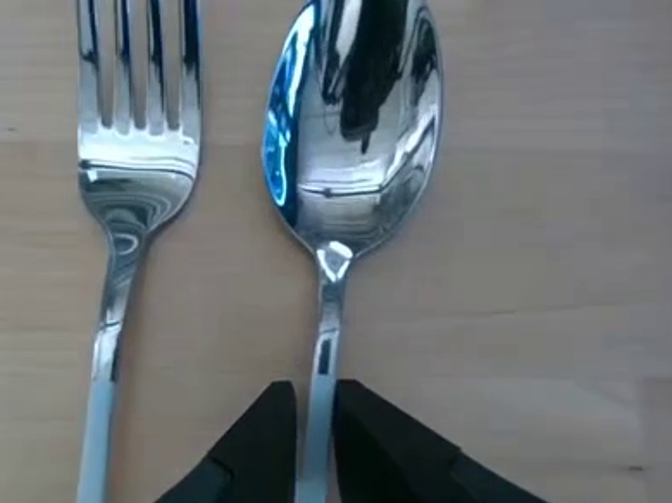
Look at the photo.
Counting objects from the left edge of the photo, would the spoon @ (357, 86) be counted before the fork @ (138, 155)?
no

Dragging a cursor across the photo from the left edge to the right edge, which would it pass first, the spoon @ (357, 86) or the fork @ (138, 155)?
the fork

